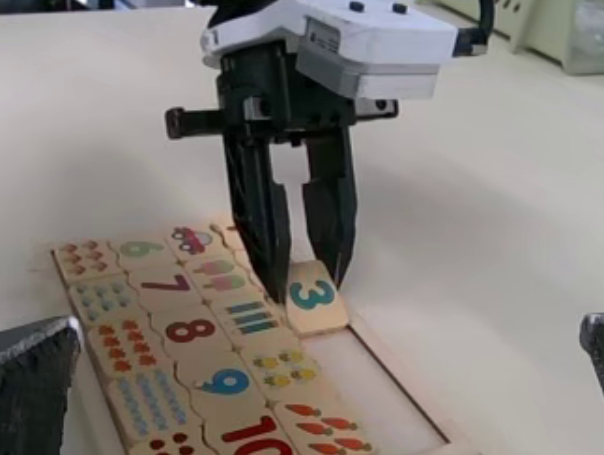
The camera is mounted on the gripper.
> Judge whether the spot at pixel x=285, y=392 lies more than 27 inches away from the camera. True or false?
false
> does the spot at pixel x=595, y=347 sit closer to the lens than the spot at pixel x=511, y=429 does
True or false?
true
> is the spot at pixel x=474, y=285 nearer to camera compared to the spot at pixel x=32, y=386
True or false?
false
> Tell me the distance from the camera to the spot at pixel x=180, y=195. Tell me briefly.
The spot at pixel x=180, y=195 sits 16.7 inches from the camera.
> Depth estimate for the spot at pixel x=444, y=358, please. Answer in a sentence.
From the lens, the spot at pixel x=444, y=358 is about 12.2 inches away.
